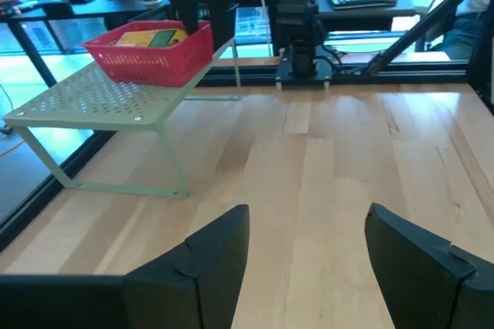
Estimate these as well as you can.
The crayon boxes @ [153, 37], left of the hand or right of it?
left
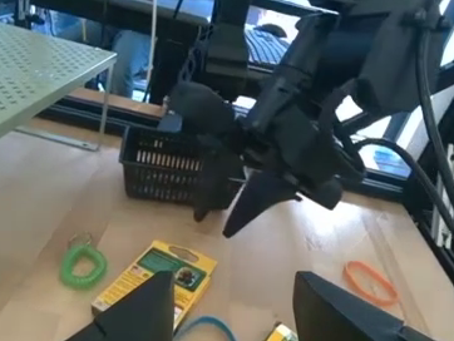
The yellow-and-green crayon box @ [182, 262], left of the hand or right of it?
left
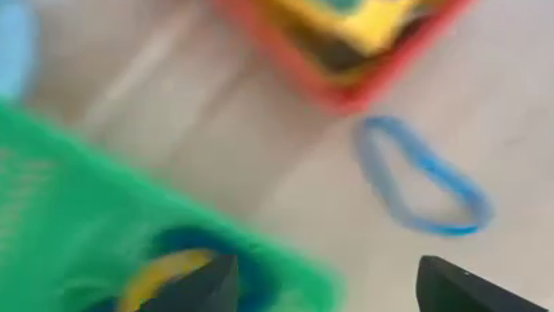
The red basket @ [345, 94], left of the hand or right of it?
right
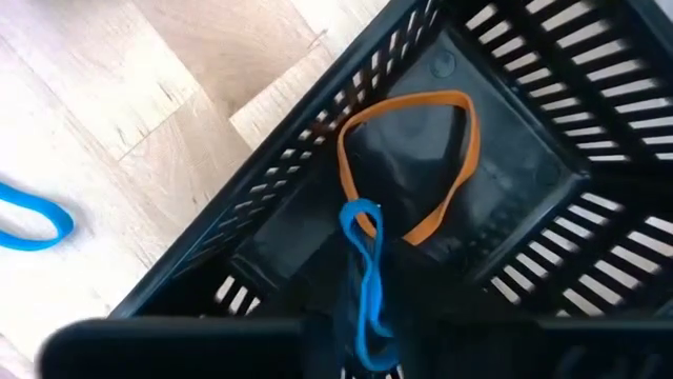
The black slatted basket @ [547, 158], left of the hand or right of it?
right
